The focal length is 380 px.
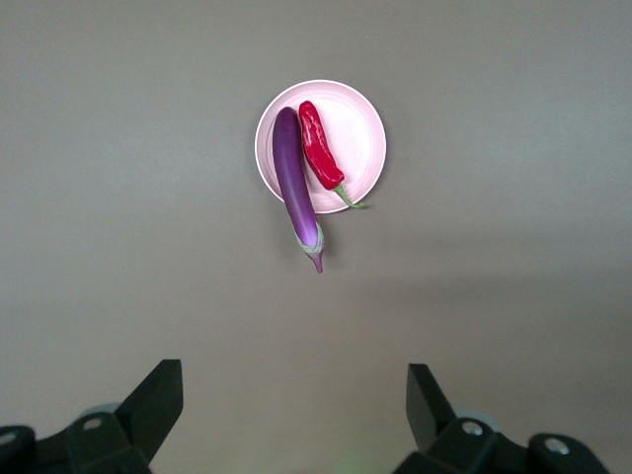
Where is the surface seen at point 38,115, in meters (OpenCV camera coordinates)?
(-0.441, -0.198, 0.596)

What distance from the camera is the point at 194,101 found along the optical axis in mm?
593

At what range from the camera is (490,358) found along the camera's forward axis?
0.643 metres

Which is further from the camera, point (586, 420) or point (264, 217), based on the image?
point (586, 420)

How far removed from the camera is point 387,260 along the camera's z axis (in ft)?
2.045

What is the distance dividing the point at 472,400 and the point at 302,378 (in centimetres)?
29.4

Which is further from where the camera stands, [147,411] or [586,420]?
[586,420]

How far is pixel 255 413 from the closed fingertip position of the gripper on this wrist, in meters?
0.556

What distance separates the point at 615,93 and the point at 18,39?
36.29 inches

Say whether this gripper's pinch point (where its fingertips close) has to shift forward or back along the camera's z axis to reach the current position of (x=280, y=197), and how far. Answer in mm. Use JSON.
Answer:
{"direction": "forward", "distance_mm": 426}

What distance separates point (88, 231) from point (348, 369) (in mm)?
486

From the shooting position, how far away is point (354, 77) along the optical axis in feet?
1.928

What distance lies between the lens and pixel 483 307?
63.2cm

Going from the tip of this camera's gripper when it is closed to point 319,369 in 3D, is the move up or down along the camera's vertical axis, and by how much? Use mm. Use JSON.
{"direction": "down", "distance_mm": 156}

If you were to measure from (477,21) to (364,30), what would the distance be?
0.562ft

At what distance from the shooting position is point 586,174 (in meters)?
0.604

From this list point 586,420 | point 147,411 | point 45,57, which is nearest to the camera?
point 147,411

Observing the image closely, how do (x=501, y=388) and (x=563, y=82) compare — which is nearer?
(x=563, y=82)

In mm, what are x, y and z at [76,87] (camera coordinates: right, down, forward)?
(-378, -239, 590)

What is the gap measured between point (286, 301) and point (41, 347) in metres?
0.426

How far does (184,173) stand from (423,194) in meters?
0.382

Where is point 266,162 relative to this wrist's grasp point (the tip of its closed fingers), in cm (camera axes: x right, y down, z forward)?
(-7.1, -18.3, 42.3)

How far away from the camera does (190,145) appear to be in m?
0.601

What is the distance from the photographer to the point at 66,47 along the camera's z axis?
0.583 m

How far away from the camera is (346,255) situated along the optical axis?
62.3 cm

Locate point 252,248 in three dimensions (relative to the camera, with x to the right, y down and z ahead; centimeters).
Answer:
(-10.8, 1.2, 62.2)

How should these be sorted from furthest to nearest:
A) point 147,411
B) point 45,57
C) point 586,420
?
point 586,420 → point 45,57 → point 147,411
